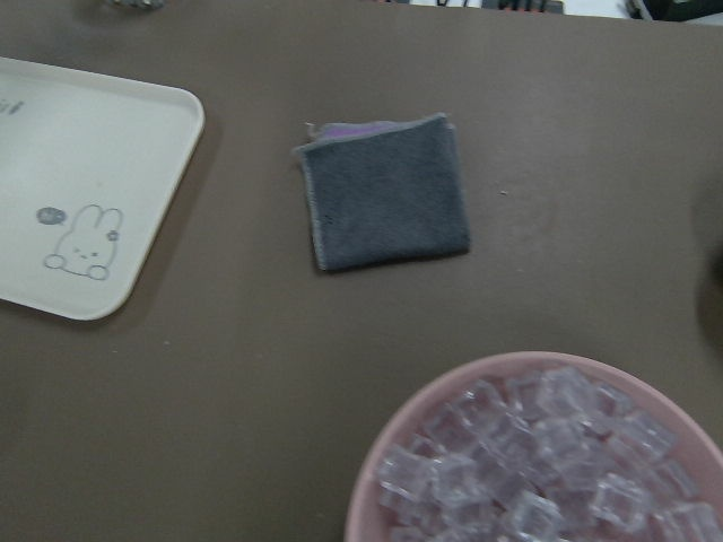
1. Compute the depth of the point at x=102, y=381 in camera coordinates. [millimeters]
397
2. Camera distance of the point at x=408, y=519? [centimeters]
30.3
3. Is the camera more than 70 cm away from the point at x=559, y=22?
No
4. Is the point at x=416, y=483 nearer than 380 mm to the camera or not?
Yes
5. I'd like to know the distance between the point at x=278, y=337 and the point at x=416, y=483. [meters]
0.155
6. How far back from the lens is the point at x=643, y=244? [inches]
15.8
